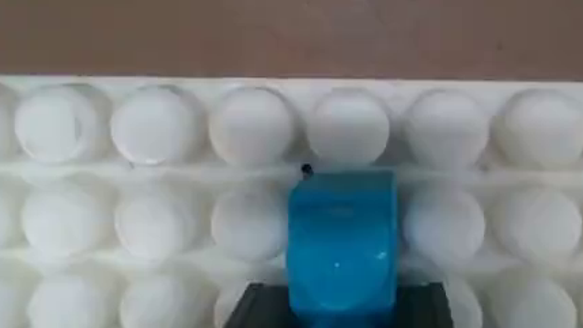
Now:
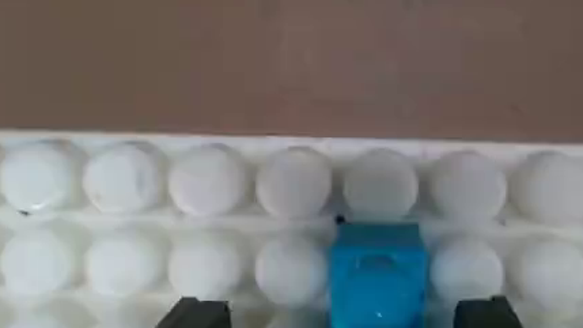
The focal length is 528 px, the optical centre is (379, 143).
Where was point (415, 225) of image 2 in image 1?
[386, 173]
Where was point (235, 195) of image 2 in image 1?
[187, 141]
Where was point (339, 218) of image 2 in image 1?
[304, 166]
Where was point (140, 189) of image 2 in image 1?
[79, 137]
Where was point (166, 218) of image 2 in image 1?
[110, 168]
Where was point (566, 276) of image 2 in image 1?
[555, 227]
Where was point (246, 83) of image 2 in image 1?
[202, 21]
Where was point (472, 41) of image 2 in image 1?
out of view
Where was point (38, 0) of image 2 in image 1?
out of view
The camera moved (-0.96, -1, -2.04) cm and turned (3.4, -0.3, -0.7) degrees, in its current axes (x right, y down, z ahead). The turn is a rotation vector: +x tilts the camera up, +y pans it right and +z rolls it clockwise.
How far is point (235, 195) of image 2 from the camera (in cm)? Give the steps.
In image 1: (187, 141)
Lens distortion: small
With the camera's turn undone = (187, 141) rotated by (-3.4, 0.3, 0.7) degrees = (190, 170)
Shift in x = 190 - 235 = -45 px
Pixels from centre = 190 - 379 = -189 px
Depth = (focal length * move right - pixels from centre * move ahead) / shift = (528 * (-0.96) - (-189) * (-2.04)) / (-45) = (-506.88 - 385.56) / (-45) = -892.44 / (-45) = 19.8 cm
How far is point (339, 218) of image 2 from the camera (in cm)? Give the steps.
In image 1: (304, 166)
Lens distortion: small
With the camera's turn undone = (304, 166) rotated by (-3.4, 0.3, 0.7) degrees = (306, 197)
Shift in x = 306 - 339 = -33 px
Pixels from centre = 306 - 379 = -73 px
Depth = (focal length * move right - pixels from centre * move ahead) / shift = (528 * (-0.96) - (-73) * (-2.04)) / (-33) = (-506.88 - 148.92) / (-33) = -655.8 / (-33) = 19.9 cm
